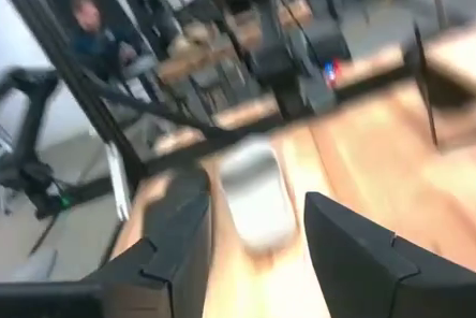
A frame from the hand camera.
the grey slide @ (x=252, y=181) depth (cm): 55.3
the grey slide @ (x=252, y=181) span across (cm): 8.8
